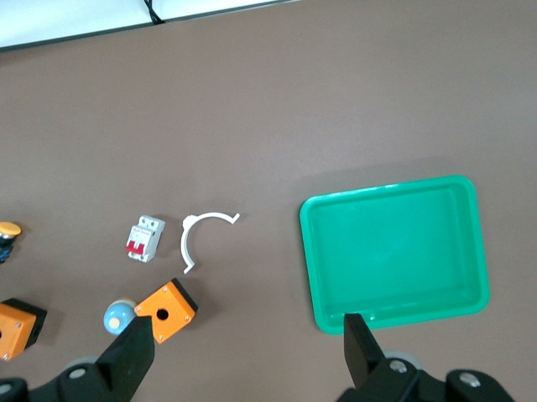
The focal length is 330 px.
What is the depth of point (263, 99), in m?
0.626
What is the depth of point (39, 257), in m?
0.635
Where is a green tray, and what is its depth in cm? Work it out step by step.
Location: (394, 250)
Edges: (307, 267), (482, 242)
Apparent size = √((482 − 307)² + (267 − 242)²) = 177 px
True size ≈ 33.4 cm
Depth = focal length × true size / apparent size = 330 × 33.4 / 177 = 62.3 cm
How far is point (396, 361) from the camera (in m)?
0.107
